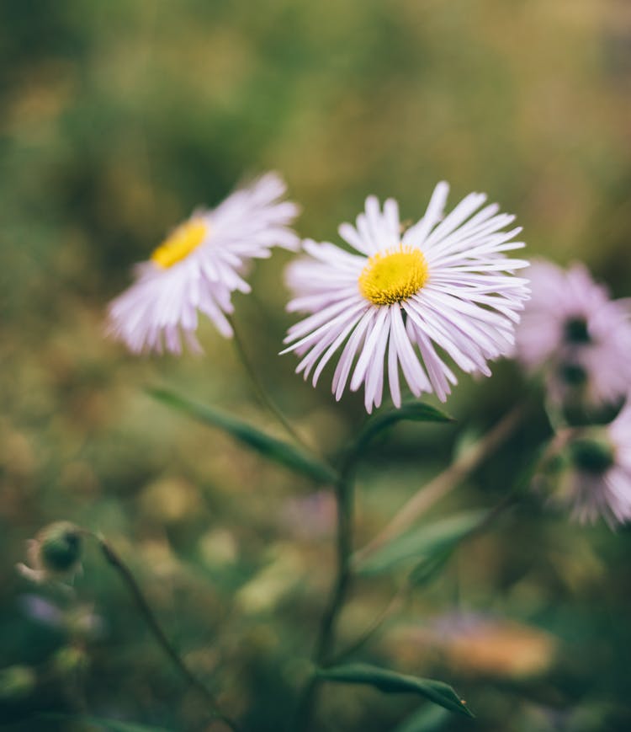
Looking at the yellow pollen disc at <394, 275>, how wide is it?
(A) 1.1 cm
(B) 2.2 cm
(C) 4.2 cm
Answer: (A) 1.1 cm
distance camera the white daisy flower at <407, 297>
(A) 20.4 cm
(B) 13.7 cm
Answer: (B) 13.7 cm
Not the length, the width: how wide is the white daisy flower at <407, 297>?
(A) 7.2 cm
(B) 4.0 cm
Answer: (B) 4.0 cm
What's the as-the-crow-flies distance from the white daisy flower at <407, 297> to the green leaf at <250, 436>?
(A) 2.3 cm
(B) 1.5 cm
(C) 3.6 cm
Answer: (C) 3.6 cm
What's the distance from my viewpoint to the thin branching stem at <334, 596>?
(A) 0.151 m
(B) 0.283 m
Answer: (A) 0.151 m
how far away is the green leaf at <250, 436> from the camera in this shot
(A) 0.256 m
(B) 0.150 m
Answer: (B) 0.150 m
